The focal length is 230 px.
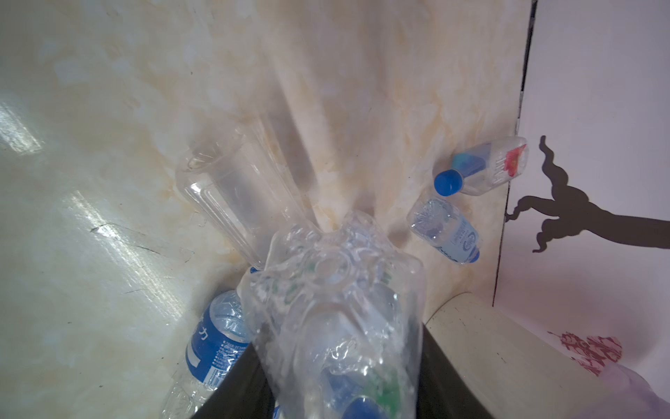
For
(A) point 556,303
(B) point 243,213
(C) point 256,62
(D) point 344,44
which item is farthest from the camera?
(A) point 556,303

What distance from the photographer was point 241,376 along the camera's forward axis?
64mm

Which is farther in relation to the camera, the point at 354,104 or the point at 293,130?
the point at 354,104

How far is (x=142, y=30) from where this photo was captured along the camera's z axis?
15.2 cm

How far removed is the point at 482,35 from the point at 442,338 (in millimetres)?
468

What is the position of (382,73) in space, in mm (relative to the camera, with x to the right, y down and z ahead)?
(45, -123, 245)

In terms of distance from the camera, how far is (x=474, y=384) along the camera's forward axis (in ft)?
1.253

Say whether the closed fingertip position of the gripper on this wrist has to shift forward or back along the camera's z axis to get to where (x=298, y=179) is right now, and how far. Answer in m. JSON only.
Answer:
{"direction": "forward", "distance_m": 0.145}

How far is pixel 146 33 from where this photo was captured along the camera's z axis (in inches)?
6.05

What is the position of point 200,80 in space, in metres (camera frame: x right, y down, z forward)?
(-0.104, -0.083, 0.175)

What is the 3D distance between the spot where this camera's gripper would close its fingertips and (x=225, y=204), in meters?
0.107

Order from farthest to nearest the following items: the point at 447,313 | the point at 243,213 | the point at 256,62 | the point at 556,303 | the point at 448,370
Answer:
the point at 556,303 → the point at 447,313 → the point at 256,62 → the point at 243,213 → the point at 448,370

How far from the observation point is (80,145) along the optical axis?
0.157 meters

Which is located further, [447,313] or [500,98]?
[447,313]

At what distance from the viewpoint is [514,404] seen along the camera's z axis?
0.343m

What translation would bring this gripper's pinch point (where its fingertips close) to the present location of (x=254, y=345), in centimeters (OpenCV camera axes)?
(-2.6, -0.7, -1.9)

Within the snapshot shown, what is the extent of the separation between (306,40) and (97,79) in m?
0.148

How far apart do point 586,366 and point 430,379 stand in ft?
2.612

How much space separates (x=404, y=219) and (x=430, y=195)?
0.180 ft

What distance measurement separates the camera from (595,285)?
0.452 metres

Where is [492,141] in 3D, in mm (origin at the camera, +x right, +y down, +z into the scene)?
(241, -85, 367)

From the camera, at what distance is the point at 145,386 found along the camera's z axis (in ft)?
0.773

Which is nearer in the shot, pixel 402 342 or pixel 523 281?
pixel 402 342

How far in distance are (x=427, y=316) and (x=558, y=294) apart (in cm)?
31.8

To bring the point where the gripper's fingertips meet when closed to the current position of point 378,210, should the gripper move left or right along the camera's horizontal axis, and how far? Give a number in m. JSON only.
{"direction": "right", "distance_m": 0.052}

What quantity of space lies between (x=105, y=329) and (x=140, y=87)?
193 mm

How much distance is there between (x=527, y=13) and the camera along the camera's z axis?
0.320 m
